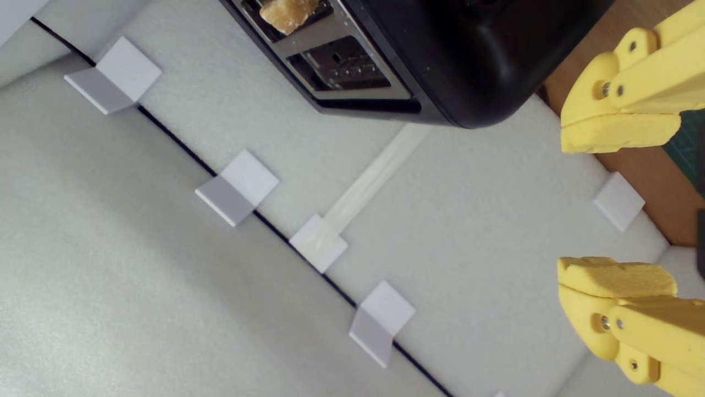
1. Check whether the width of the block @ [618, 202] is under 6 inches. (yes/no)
yes
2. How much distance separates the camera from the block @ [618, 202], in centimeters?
67.8 centimeters
